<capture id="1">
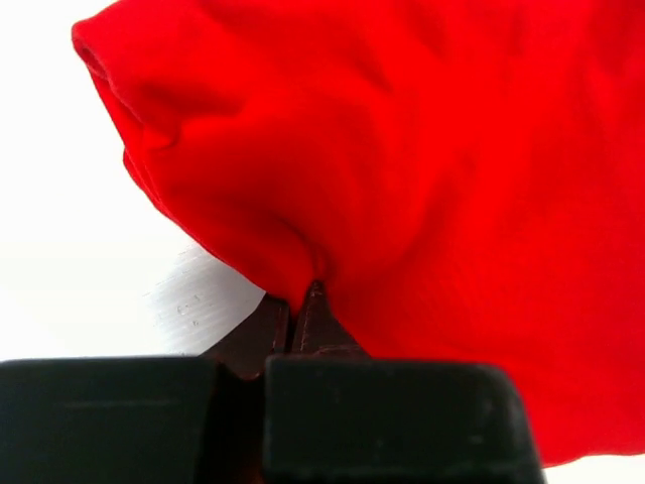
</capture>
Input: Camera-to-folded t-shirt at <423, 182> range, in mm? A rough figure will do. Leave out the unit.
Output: 138
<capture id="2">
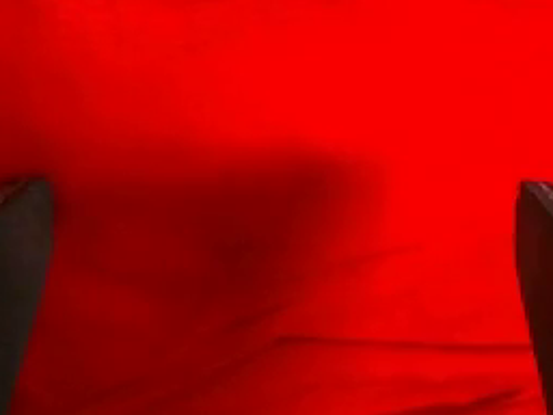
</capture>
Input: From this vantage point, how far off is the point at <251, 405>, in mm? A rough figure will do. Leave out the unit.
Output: 197
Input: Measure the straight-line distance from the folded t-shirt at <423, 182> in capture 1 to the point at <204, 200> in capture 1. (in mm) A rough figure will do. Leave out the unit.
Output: 74
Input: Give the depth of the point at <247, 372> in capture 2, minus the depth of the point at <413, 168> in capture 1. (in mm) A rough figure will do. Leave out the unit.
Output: 58
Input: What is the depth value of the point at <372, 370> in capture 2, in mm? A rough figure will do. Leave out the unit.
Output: 214
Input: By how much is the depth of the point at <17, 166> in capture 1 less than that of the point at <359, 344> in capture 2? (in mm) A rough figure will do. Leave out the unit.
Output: 77
